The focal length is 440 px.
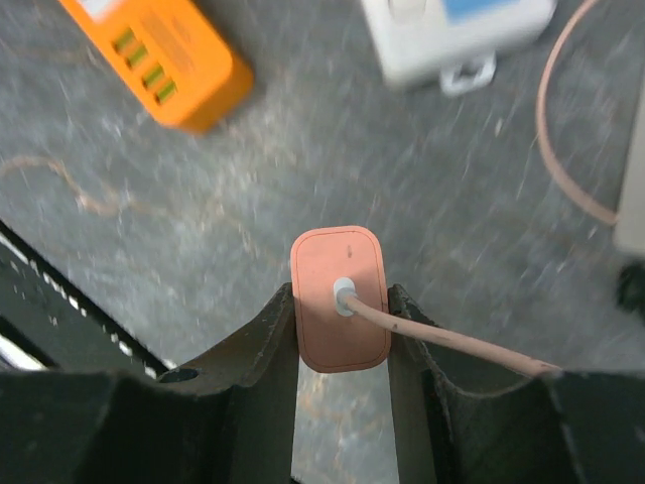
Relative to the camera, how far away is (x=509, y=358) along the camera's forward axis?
3.22 inches

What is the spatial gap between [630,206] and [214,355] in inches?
8.18

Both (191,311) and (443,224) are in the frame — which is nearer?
(443,224)

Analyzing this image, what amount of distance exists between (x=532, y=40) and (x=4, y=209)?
0.30 meters

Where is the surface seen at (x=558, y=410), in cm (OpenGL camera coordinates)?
(2.0, -1.4, -3.5)

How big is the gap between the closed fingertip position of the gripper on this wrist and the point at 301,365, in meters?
0.12

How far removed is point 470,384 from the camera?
6.8 cm

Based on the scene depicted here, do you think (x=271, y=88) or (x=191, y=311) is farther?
(x=191, y=311)

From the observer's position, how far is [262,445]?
0.08 metres

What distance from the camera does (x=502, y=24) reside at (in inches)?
7.25

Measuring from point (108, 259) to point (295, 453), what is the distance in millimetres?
158

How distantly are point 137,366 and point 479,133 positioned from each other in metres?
0.24

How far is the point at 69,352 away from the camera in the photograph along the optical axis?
0.891ft

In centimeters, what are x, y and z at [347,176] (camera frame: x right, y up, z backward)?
(1.4, 3.5, -23.3)

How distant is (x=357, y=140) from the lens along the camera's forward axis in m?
0.23

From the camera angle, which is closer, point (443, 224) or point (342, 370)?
point (342, 370)

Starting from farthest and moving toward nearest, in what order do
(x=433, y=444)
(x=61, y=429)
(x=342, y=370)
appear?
(x=342, y=370) > (x=433, y=444) > (x=61, y=429)

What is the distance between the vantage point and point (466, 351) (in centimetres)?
8.7

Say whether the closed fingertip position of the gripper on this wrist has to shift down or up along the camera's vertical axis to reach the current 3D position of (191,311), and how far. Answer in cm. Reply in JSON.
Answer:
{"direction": "down", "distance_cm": 2.3}

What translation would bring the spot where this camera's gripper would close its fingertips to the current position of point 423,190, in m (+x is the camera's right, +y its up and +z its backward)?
(0.046, 0.045, -0.078)

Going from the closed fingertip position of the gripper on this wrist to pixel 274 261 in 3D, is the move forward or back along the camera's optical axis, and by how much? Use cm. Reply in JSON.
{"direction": "forward", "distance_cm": 9.5}

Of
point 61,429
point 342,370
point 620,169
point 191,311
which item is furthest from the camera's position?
point 191,311

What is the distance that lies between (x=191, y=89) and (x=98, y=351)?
167mm

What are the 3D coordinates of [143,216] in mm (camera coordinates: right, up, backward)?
(-101, 15, -254)

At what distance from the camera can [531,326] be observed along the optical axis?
22.6 centimetres

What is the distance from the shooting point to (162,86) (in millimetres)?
211

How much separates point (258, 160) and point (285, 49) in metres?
0.06
